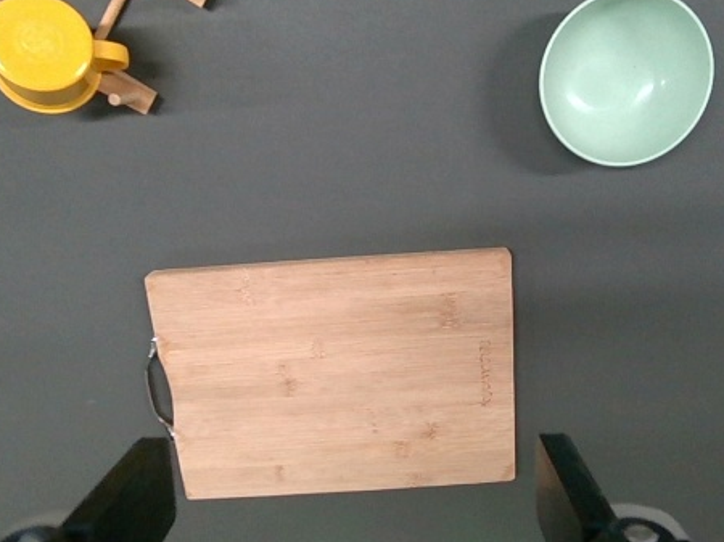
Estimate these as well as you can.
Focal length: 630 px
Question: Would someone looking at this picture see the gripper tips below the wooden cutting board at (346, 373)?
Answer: Yes.

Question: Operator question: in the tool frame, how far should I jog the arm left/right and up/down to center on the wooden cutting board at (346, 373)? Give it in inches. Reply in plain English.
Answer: Move 1.4 inches left and 3.9 inches down.

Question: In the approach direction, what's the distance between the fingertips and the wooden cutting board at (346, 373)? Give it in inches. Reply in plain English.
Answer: Approx. 16.3 inches.

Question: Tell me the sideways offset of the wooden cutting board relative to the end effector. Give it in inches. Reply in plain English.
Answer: About 1.4 inches left, I think.

